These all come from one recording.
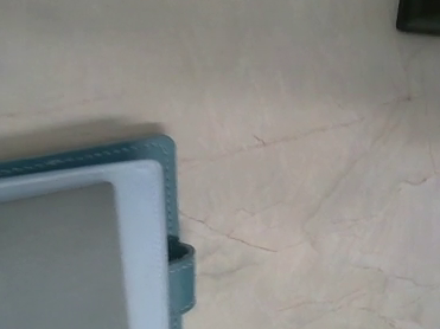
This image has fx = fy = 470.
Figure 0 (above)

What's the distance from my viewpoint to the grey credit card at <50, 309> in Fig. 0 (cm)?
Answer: I'd estimate 13.7 centimeters.
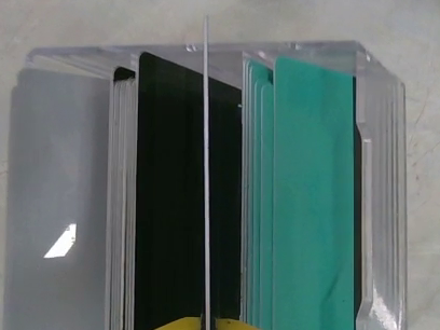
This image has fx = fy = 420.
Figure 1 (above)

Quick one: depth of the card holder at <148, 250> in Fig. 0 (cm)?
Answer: Looks like 14.8 centimeters.
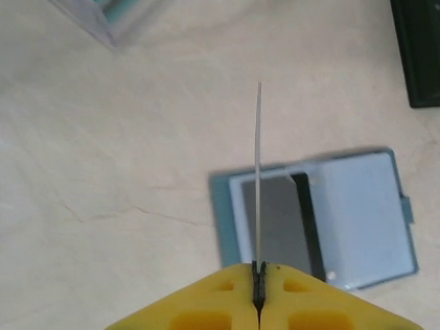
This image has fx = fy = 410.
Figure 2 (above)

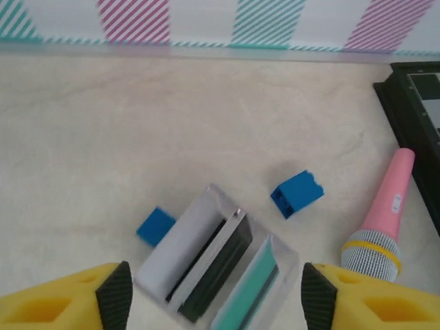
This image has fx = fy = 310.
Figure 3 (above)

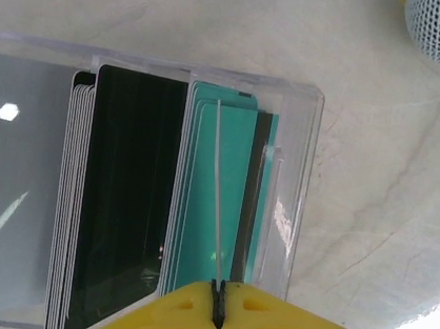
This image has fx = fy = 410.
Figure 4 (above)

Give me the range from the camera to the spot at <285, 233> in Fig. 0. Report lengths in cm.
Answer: Its depth is about 20.7 centimeters.
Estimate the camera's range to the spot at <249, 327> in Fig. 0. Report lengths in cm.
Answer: About 20.8 centimeters from the camera.
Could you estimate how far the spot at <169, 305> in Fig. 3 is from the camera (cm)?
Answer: Around 22.1 centimeters.
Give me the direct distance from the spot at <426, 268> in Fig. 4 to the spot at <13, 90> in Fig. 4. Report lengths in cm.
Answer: Around 18.7 centimeters.
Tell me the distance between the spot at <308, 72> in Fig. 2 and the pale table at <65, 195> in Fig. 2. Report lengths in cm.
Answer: Roughly 20.4 centimeters in a straight line.
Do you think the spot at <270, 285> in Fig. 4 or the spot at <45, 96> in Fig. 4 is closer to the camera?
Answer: The spot at <45, 96> in Fig. 4 is in front.
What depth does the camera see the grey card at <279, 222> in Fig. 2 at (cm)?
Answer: Looks like 30.0 centimeters.
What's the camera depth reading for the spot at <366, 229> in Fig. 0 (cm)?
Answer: Roughly 24.3 centimeters.
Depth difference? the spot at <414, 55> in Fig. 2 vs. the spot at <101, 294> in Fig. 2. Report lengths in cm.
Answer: Roughly 6.5 centimeters.
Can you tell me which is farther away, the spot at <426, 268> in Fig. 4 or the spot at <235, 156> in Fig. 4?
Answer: I think the spot at <426, 268> in Fig. 4.
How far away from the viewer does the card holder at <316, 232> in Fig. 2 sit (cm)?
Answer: Maybe 30.6 centimeters.
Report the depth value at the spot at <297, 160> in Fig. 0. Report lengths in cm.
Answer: Roughly 20.1 centimeters.
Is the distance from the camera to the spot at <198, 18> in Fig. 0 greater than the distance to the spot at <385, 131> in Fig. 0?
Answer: No.
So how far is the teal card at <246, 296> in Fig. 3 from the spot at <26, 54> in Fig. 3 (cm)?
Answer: Somewhere around 39.0 centimeters.
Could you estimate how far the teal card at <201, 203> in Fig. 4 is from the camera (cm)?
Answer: 14.7 centimeters or so.
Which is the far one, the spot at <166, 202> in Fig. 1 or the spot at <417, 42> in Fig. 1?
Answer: The spot at <417, 42> in Fig. 1, I'd say.
